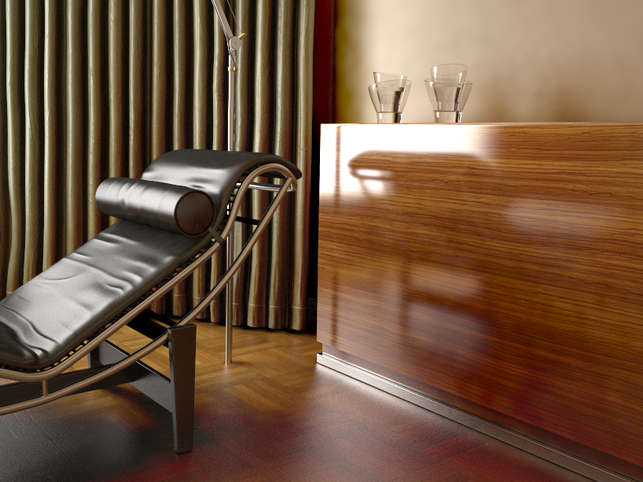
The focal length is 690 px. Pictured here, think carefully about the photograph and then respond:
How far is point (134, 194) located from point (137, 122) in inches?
43.9

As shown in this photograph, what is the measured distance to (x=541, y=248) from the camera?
6.12ft

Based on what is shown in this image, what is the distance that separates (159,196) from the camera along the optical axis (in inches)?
75.2

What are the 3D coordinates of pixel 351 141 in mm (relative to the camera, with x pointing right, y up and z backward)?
(106, 347, -2401)

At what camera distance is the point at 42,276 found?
6.98 ft

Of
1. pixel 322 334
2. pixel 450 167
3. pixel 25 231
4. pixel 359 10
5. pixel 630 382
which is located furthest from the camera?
pixel 25 231

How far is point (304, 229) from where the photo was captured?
297 cm

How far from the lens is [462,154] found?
2.04 metres

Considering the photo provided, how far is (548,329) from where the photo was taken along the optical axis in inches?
73.9

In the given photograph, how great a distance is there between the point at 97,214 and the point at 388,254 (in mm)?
1449

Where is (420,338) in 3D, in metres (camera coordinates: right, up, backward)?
(0.31, -0.30, -2.24)

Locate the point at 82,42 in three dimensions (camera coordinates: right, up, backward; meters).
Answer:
(-1.07, 0.89, -3.00)

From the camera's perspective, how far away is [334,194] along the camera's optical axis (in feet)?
8.19

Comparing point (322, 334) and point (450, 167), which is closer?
point (450, 167)

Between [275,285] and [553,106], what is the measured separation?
136cm

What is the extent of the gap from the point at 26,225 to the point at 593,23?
8.08 feet

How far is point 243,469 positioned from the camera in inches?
72.1

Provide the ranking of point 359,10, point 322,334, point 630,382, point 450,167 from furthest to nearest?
point 359,10, point 322,334, point 450,167, point 630,382

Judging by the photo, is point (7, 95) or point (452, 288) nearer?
point (452, 288)

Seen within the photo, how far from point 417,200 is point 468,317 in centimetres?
39

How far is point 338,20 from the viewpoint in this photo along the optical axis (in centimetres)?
305

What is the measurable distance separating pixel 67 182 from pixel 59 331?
4.83ft

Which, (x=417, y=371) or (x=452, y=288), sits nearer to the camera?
(x=452, y=288)
